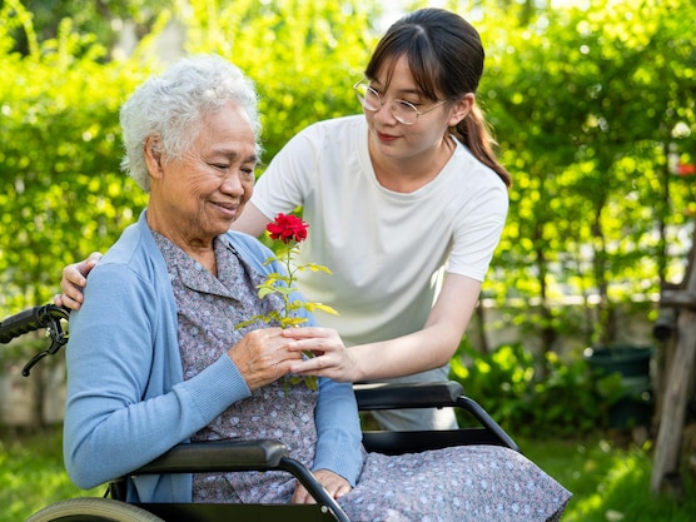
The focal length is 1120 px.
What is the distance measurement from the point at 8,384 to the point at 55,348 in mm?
3801

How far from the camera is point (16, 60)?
232 inches

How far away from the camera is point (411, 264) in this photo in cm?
287

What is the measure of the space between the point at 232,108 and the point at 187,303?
1.33 ft

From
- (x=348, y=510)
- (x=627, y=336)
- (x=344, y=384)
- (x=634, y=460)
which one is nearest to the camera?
(x=348, y=510)

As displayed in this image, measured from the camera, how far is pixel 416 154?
274cm

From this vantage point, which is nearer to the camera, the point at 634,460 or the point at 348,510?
the point at 348,510

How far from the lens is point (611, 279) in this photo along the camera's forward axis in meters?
5.79

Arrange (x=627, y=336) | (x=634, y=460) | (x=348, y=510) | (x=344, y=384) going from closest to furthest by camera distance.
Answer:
(x=348, y=510) → (x=344, y=384) → (x=634, y=460) → (x=627, y=336)

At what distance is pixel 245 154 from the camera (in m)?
2.28

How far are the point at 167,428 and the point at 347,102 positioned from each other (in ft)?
11.9

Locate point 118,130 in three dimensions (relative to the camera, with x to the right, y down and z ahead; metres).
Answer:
(-1.14, -0.65, 5.56)

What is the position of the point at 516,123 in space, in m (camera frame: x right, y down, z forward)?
(0.81, -0.67, 5.43)

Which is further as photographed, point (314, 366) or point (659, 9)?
point (659, 9)

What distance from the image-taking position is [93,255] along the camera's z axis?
7.41 feet

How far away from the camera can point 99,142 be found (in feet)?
18.4

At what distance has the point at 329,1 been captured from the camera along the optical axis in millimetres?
6136

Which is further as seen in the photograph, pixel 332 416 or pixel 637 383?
pixel 637 383

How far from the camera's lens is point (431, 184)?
2818 millimetres

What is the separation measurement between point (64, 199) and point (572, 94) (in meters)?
2.62

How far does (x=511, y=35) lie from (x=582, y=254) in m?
1.20

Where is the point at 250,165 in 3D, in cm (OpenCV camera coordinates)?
(-20, -20, 232)

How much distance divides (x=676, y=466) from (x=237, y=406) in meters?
2.70
